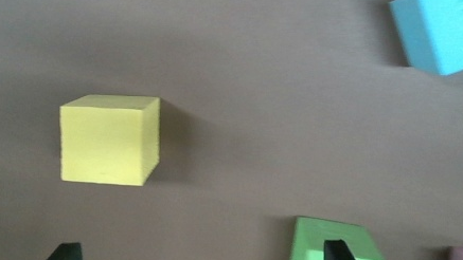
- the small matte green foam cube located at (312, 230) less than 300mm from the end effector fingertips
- yes
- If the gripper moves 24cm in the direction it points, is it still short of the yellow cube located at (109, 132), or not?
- no
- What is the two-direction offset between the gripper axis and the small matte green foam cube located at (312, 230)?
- Shift 81mm to the right and 75mm down.
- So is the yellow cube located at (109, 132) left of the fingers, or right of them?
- I'd say left.
